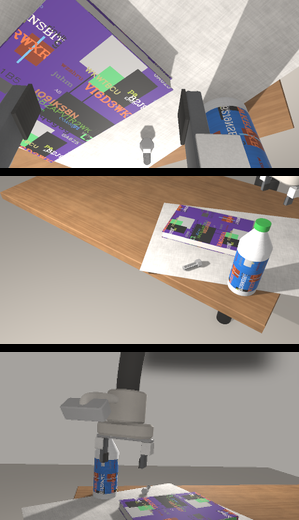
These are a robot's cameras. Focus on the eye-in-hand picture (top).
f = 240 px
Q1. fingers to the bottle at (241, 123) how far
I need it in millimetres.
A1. 209

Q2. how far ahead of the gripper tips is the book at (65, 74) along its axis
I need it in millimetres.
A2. 114

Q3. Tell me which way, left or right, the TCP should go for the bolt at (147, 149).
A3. right

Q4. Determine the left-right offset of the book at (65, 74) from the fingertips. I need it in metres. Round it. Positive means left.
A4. +0.07

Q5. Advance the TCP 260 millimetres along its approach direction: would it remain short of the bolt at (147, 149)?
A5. No.

